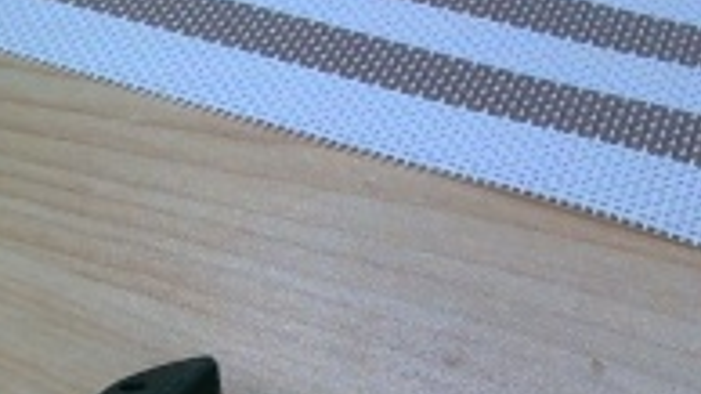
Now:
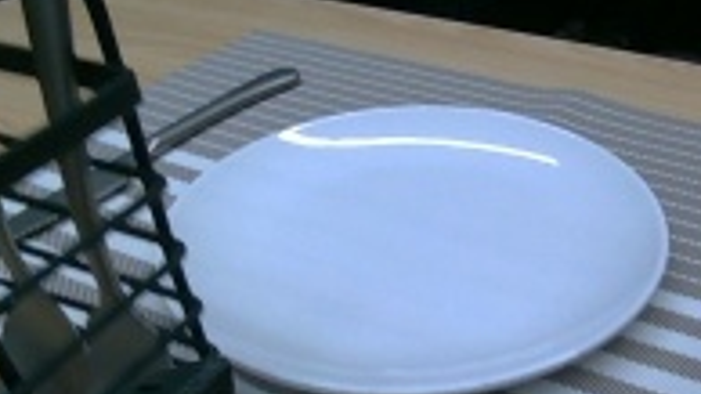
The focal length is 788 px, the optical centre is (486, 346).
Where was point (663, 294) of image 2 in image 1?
out of view
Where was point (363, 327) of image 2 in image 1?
out of view
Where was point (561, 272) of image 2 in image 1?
out of view
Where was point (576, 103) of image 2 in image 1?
out of view
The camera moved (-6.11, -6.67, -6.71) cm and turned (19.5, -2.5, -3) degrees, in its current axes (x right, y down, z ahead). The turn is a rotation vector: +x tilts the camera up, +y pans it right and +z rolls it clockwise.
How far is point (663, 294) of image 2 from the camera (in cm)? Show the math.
In image 1: out of view, so can't triangulate
Depth ≈ 31.1 cm
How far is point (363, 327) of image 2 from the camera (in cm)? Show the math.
In image 1: out of view, so can't triangulate
Depth ≈ 29.0 cm
